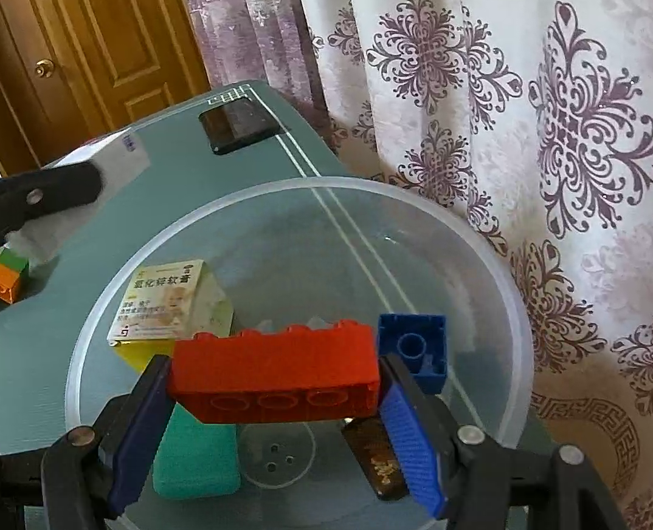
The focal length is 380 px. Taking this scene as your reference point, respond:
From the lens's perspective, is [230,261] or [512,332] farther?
[230,261]

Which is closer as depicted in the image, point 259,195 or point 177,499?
point 177,499

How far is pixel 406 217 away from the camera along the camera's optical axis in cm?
21.7

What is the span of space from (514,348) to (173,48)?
137.7cm

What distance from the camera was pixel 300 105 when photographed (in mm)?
575

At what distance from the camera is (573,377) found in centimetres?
27.5

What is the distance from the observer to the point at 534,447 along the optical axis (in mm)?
138

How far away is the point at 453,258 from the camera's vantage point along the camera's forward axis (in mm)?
195

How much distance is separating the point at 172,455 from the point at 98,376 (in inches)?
2.51

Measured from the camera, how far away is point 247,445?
15.7 centimetres

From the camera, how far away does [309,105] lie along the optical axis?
22.63 inches

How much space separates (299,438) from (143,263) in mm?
142

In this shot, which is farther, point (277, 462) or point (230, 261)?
point (230, 261)

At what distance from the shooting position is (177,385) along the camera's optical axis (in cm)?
10.0

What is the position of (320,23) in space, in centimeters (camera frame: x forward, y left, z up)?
(47.7, -0.3, 36.2)

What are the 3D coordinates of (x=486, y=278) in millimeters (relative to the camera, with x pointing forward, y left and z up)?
(172, -79, -7)

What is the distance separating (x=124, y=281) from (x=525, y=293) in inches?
12.01
